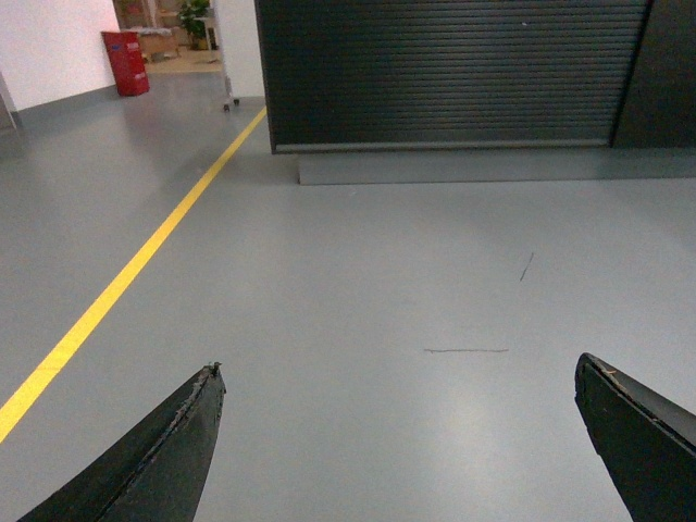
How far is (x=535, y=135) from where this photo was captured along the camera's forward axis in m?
1.72

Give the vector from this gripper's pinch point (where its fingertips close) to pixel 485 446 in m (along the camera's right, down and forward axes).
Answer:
(0.212, 0.283, 0.650)

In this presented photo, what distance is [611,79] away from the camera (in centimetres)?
161.7

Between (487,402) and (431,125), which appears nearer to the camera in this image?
(487,402)

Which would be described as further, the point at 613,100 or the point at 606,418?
the point at 613,100

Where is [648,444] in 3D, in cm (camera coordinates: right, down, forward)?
(5.2, 3.1, 7.8)

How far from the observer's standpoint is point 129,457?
2.81 inches

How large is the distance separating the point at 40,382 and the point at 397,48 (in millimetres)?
1454

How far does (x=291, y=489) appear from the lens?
69.1cm

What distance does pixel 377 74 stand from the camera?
1.60 meters

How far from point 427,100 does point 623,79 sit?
729mm

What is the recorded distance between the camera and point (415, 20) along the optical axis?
4.960ft

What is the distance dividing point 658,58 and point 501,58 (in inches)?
22.01

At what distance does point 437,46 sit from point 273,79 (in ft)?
1.98

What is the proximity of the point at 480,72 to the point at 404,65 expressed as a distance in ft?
0.93

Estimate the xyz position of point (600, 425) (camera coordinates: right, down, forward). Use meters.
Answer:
(0.050, 0.032, 0.090)

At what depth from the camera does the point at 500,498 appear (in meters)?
0.67

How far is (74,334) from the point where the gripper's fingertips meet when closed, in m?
1.15

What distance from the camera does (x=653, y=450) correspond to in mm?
77

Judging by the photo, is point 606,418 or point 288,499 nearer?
point 606,418

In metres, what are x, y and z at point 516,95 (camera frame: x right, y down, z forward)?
(0.597, -0.659, 1.641)

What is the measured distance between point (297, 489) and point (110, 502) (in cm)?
70.5

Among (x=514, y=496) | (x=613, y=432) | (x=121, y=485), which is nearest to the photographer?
(x=121, y=485)

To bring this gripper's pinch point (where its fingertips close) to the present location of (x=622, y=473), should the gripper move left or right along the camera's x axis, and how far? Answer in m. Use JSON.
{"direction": "right", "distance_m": 0.044}

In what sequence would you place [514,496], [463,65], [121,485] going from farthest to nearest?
[463,65] → [514,496] → [121,485]

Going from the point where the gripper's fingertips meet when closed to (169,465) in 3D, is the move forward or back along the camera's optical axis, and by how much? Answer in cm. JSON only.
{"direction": "back", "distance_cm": 2.4}

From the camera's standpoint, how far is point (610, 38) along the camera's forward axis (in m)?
1.55
